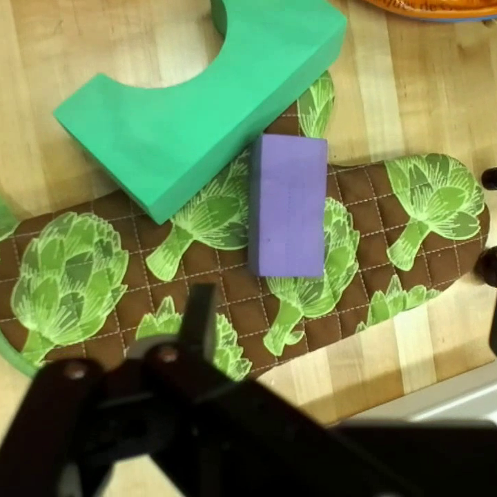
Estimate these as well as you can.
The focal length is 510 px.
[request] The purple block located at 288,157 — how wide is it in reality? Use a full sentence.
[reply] From the image, the width of the purple block located at 288,157 is estimated at 0.041 m.
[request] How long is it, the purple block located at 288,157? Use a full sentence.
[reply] The estimated length of the purple block located at 288,157 is 0.077 m.
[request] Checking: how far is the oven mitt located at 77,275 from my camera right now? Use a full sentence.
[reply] The distance between the lens and the oven mitt located at 77,275 is 0.288 m.
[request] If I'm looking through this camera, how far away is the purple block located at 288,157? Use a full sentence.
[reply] Measured from the camera, the purple block located at 288,157 is 0.275 m away.
